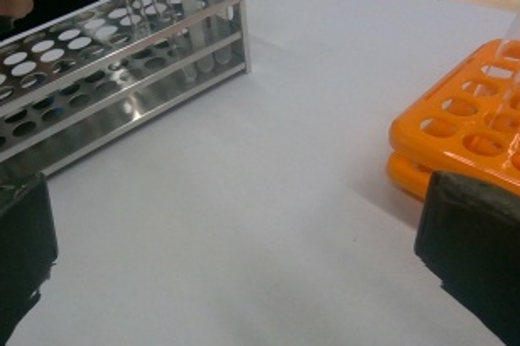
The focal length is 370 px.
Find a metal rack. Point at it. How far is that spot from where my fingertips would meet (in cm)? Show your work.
Where the fingertips would meet: pixel (237, 208), depth ≈ 11.2 cm
Metal rack: pixel (105, 63), depth ≈ 26.6 cm
Forward = object depth - fingertip depth = 26.6 - 11.2 = 15.4 cm
Right of the fingertips ≈ -8.4 cm
Down from the fingertips ≈ -9.6 cm
Distance = √(forward² + right² + down²) = √(15.4² + (-8.4)² + (-9.6)²) = 20.0 cm
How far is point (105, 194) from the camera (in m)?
0.272
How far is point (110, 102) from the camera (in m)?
0.285
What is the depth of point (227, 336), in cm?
18.8
